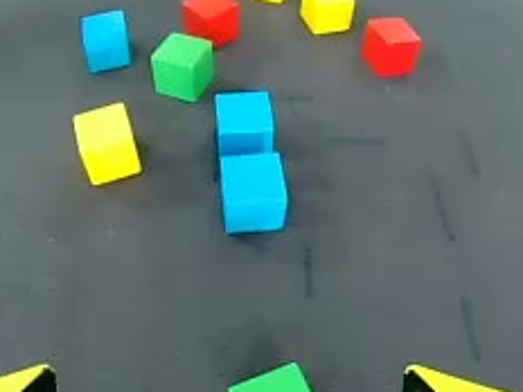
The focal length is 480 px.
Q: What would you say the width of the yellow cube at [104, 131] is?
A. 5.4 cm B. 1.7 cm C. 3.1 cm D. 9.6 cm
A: C.
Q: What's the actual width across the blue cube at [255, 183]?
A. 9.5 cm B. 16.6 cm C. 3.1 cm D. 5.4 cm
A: C.
